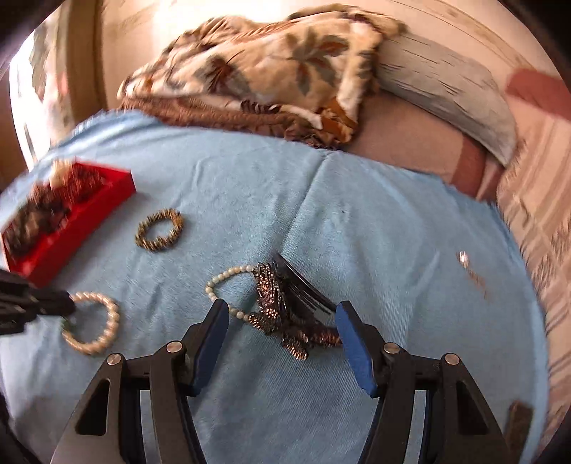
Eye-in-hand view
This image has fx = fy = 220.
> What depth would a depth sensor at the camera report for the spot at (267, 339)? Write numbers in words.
one hundred fifty-seven millimetres
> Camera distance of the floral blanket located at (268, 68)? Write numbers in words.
three hundred thirteen millimetres
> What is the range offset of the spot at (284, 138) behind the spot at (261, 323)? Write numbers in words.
two hundred sixty-four millimetres
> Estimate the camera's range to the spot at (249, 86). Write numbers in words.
three hundred forty-three millimetres
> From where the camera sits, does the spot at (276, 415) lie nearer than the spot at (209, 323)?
nope
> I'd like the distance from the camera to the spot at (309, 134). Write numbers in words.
four hundred six millimetres
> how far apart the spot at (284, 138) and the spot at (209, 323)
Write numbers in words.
four hundred twenty-three millimetres
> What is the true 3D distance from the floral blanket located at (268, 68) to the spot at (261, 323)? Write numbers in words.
four hundred twenty-five millimetres
